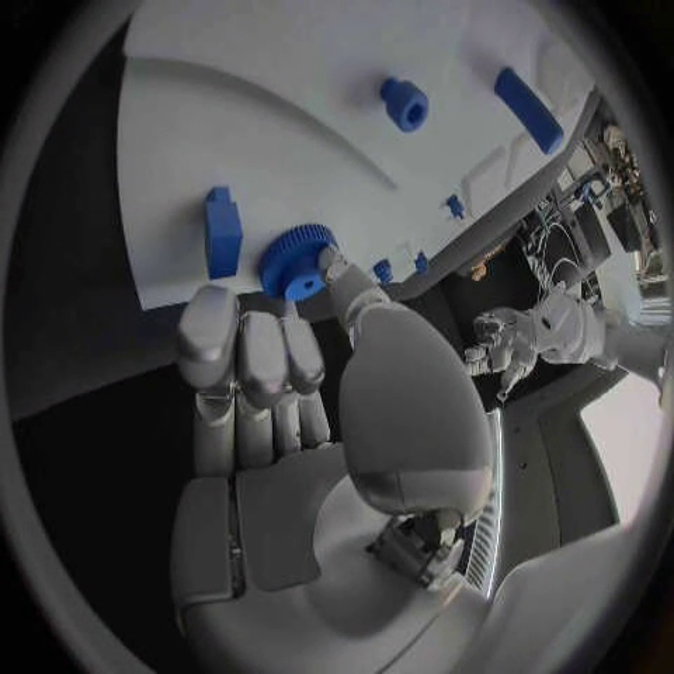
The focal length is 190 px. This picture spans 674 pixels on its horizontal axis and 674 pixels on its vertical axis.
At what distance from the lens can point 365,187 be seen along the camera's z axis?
0.102m

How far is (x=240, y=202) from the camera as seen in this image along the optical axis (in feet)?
0.242

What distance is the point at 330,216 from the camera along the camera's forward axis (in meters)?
0.113

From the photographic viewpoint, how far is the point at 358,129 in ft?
0.209

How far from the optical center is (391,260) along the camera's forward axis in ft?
0.750

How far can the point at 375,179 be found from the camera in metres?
0.098

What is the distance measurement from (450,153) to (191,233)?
0.162 metres

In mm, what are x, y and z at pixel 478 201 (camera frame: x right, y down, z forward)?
(174, -129, 163)

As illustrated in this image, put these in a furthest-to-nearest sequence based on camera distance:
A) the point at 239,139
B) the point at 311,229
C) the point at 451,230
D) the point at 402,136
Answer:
the point at 451,230 → the point at 311,229 → the point at 402,136 → the point at 239,139

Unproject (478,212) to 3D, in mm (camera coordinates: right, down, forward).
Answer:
(215, -145, 205)

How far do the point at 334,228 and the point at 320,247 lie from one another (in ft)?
0.069

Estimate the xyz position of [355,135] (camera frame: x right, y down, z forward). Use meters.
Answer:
(0.011, -0.071, 0.065)

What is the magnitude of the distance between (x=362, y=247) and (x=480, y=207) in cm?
18.3

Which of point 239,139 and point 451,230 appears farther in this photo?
point 451,230

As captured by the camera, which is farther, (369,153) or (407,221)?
(407,221)

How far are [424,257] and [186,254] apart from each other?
0.283 m

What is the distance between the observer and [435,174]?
110 mm

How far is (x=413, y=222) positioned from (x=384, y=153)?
0.103 metres

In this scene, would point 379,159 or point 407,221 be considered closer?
point 379,159

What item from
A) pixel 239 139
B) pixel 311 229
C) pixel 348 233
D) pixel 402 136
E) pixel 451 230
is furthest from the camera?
pixel 451 230

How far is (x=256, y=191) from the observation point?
73 millimetres

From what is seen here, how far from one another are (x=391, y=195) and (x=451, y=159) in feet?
0.174

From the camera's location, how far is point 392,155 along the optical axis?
0.267 feet
